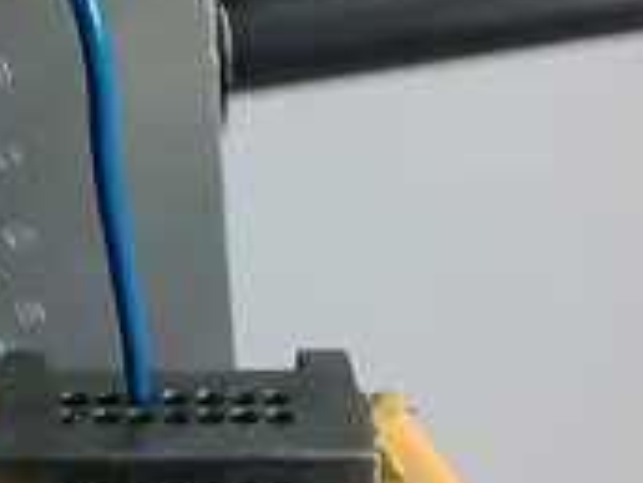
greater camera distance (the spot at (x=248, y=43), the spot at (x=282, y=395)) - the spot at (x=248, y=43)
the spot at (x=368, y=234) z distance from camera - 34.2 cm
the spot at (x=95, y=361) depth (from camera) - 26.8 cm
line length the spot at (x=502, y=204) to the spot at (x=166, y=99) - 13.8 cm
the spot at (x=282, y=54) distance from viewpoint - 28.5 cm
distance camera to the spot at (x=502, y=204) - 35.4 cm
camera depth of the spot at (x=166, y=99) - 25.0 cm
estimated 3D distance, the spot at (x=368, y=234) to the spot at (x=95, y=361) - 10.5 cm
